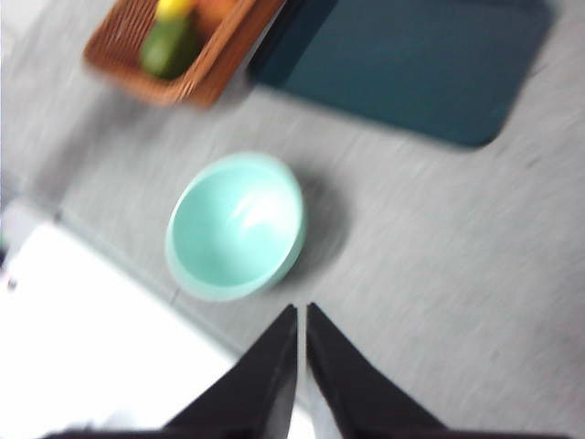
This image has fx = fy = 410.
Question: Tell me the distance from the viewpoint to the teal bowl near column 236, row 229. I need it in centimetres.
Answer: 38.7 cm.

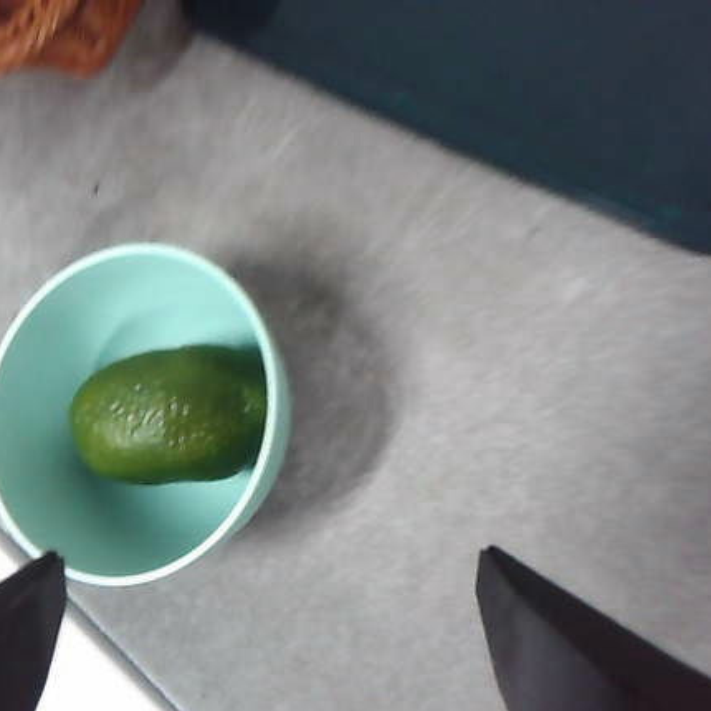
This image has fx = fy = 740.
Question: Tell me the distance from the viewpoint to the teal bowl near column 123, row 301. I need it in centimetres.
Answer: 29.7 cm.

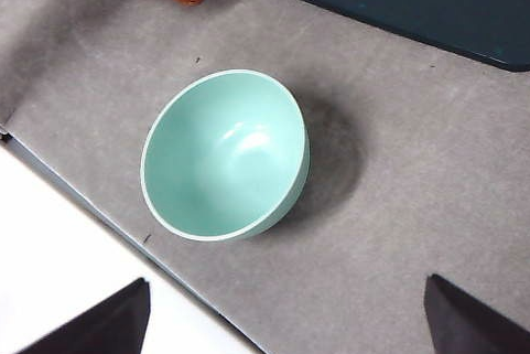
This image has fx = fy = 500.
Question: Tell me the distance from the viewpoint to the teal bowl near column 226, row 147. I need it in centimetres.
Answer: 38.2 cm.

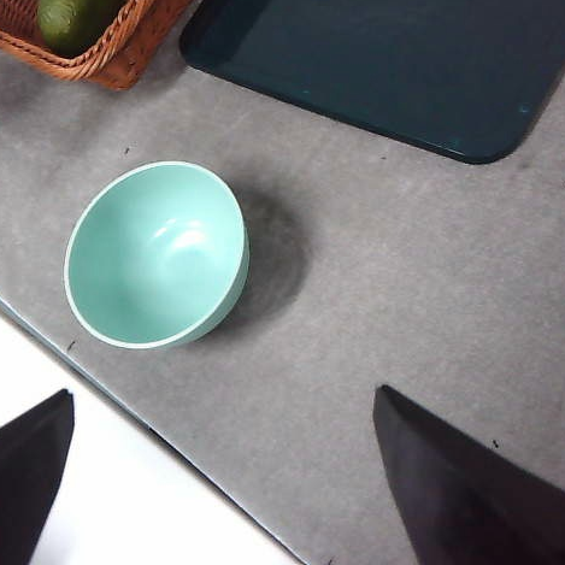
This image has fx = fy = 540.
Question: Tell me the distance from the viewpoint to the teal bowl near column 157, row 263. I need it in centimetres.
Answer: 38.0 cm.

